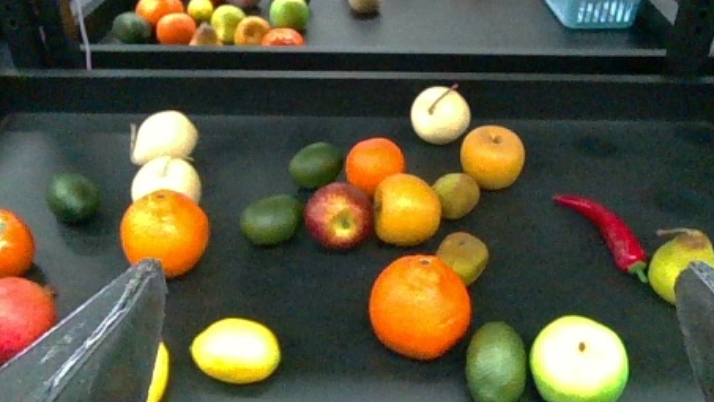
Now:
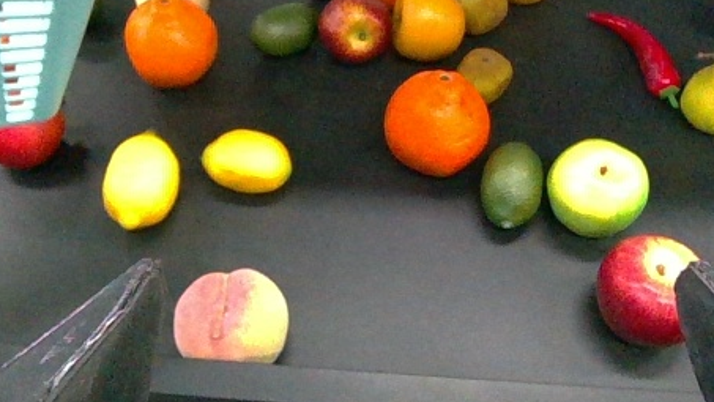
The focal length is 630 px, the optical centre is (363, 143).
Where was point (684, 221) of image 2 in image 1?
[666, 395]
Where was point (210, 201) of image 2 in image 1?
[199, 392]
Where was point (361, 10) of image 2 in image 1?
[344, 200]
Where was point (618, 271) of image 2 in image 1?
out of view
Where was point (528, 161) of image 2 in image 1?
[510, 340]
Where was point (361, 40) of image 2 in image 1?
[345, 228]
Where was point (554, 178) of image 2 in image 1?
[536, 357]
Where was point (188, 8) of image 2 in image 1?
[182, 202]
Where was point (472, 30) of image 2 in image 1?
[447, 216]
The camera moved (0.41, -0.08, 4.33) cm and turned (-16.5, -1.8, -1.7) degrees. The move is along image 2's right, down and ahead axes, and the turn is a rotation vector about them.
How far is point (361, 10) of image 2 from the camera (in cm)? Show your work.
Match in image 1: (344, 200)
Lens distortion: small
Corrected for the turn = (344, 200) rotated by (16.5, 1.8, 1.7) degrees = (365, 16)
Shift in y = 16 − 10 = 6 px, too small to triangulate
Estimated depth ≈ 67.2 cm
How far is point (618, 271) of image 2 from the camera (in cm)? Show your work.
Match in image 1: out of view, so can't triangulate
Estimated depth ≈ 47.5 cm
